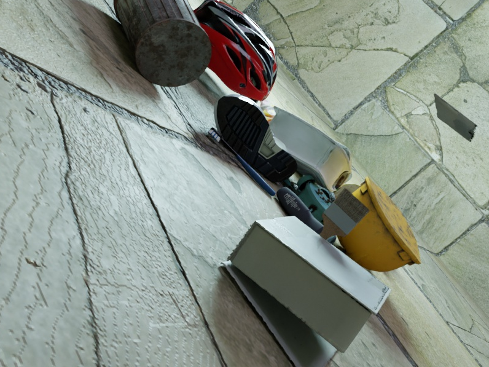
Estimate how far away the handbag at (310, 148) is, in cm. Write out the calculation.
Opposite edges: (268, 122), (351, 174)
Real size across the view ≈ 21.2 cm
Size in the image = √((351 - 268)² + (174 - 122)²) = 98 px
Focal length ≈ 560 px
Distance from the camera = focal length · real size / size in the image = 560 · 21.2 / 98 = 121.1 cm
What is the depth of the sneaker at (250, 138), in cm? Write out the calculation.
Opposite edges: (222, 96), (282, 181)
Real size across the view ≈ 19.7 cm
Size in the image = √((282 - 222)² + (181 - 96)²) = 104 px
Distance from the camera = focal length · real size / size in the image = 560 · 19.7 / 104 = 106.1 cm
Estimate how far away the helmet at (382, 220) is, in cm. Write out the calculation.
Opposite edges: (357, 187), (420, 263)
Real size across the view ≈ 20.4 cm
Size in the image = √((420 - 357)² + (263 - 187)²) = 99 px
Distance from the camera = focal length · real size / size in the image = 560 · 20.4 / 99 = 115.4 cm
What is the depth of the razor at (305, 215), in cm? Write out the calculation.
Opposite edges: (280, 187), (331, 242)
Real size across the view ≈ 13.3 cm
Size in the image = √((331 - 280)² + (242 - 187)²) = 75 px
Distance from the camera = focal length · real size / size in the image = 560 · 13.3 / 75 = 99.3 cm
